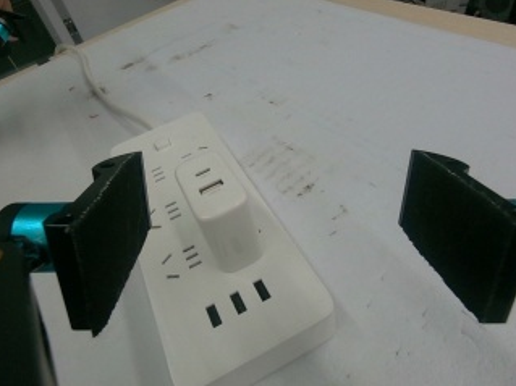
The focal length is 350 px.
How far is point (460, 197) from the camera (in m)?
0.08
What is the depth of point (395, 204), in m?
0.24
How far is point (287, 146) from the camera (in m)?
0.30
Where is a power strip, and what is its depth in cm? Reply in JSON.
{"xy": [241, 301], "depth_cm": 18.2}
